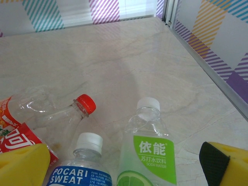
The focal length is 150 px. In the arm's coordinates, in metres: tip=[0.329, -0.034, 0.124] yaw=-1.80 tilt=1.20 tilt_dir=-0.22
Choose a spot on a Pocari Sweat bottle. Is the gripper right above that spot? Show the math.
Pocari Sweat bottle: at (83, 167)
Where the gripper would land: (126, 177)
Gap right in the image: about -0.040 m
Gap up in the image: about 0.008 m
Image right, in the arm's axes = (cos(yaw), sin(yaw)) = (cos(-1.80), sin(-1.80)) = (-0.227, -0.974)
Image up, in the arm's axes = (-sin(yaw), cos(yaw)) = (0.974, -0.227)
Move = gap right * image right + gap up * image up = -0.040 * (-0.227, -0.974) + 0.008 * (0.974, -0.227) = (0.017, 0.037) m
New position = tip + move = (0.329, -0.034) + (0.017, 0.037) = (0.346, 0.003) m
Distance to move = sqrt(0.017^2 + 0.037^2) = 0.041 m
Lined up (within 0.02 m)? 0.041 >= 0.02, so no
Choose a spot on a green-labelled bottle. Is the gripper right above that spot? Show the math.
Green-labelled bottle: at (149, 151)
Where the gripper would land: (126, 177)
Gap right in the image: about 0.023 m
Gap up in the image: about 0.023 m
Image right, in the arm's axes = (cos(yaw), sin(yaw)) = (cos(-1.80), sin(-1.80)) = (-0.227, -0.974)
Image up, in the arm's axes = (-sin(yaw), cos(yaw)) = (0.974, -0.227)
Move = gap right * image right + gap up * image up = 0.023 * (-0.227, -0.974) + 0.023 * (0.974, -0.227) = (0.017, -0.028) m
New position = tip + move = (0.329, -0.034) + (0.017, -0.028) = (0.346, -0.062) m
Distance to move = sqrt(0.017^2 + (-0.028)^2) = 0.033 m
Lined up (within 0.02 m)? 0.033 >= 0.02, so no
